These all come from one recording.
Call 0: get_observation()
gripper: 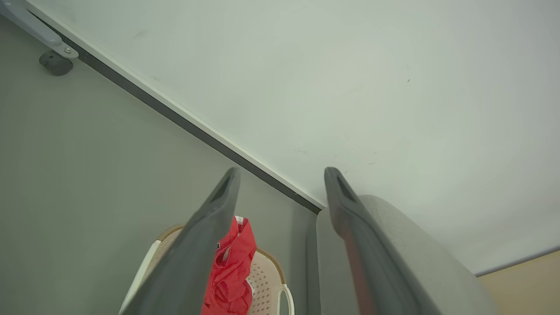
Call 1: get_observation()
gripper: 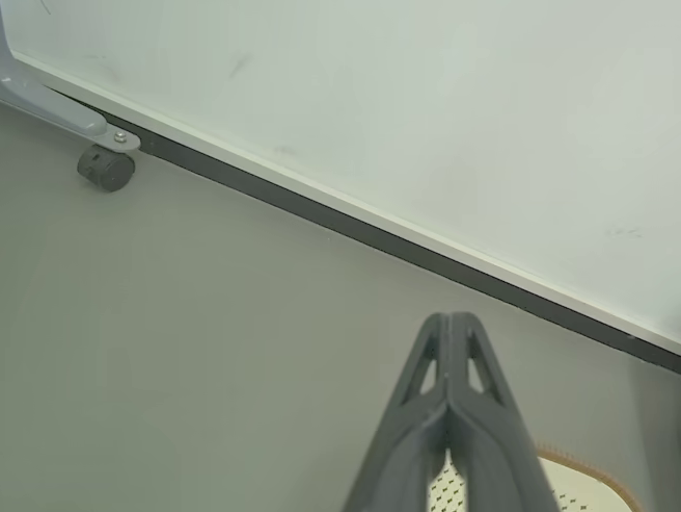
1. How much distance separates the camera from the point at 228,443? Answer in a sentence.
The camera sees the point at 228,443 at a depth of 538 millimeters.
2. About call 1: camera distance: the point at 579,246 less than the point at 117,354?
no
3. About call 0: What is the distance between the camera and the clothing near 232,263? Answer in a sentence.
The clothing near 232,263 has a depth from the camera of 455 millimeters.
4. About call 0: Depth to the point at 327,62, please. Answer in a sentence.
The point at 327,62 has a depth from the camera of 561 millimeters.
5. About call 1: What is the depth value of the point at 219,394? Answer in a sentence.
In camera coordinates, the point at 219,394 has a depth of 575 millimeters.
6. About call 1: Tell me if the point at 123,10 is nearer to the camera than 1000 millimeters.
yes
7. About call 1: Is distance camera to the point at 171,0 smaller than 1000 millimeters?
yes
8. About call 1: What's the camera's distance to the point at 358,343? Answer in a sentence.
Looking through the camera, the point at 358,343 is about 671 millimeters away.
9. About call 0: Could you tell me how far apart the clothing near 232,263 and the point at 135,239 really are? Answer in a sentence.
In the real scene, the clothing near 232,263 and the point at 135,239 are separated by 221 millimeters, point to point.
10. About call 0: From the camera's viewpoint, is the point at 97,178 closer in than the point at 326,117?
yes
